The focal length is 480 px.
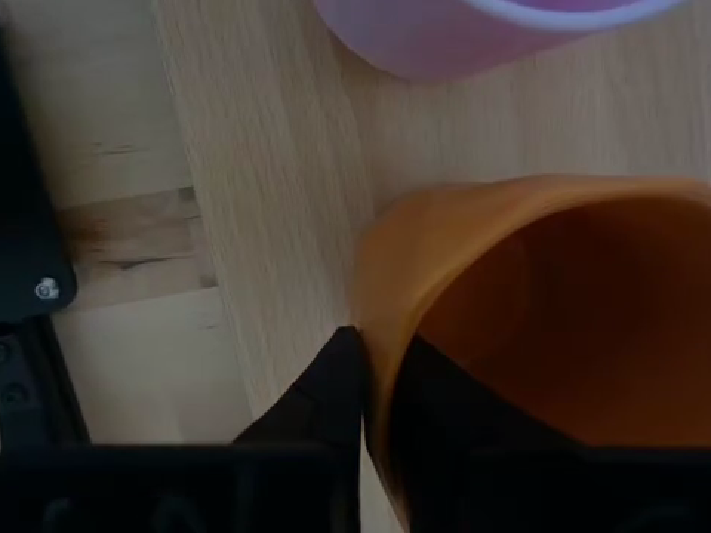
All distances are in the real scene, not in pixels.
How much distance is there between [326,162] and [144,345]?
0.127m

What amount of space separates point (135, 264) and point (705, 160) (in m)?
0.238

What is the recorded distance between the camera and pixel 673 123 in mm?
184

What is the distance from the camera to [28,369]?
19.1cm

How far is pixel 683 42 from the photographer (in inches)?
6.95

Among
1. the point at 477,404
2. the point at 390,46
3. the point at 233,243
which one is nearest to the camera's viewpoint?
the point at 477,404

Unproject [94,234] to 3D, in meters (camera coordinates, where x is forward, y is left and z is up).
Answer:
(0.204, 0.115, 0.014)

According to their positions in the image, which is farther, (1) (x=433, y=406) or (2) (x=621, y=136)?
(2) (x=621, y=136)

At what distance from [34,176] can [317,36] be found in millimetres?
118

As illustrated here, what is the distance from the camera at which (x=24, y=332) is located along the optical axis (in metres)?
0.190

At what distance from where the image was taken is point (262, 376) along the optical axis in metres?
0.186

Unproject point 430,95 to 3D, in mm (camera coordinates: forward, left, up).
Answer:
(168, -26, 59)

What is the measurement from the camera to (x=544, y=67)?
0.561 feet

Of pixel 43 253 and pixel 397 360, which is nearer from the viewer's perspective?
pixel 397 360

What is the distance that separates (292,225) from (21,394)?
137 millimetres

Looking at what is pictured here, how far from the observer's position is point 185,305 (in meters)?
0.218

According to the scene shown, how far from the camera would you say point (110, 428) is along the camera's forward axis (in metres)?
0.228
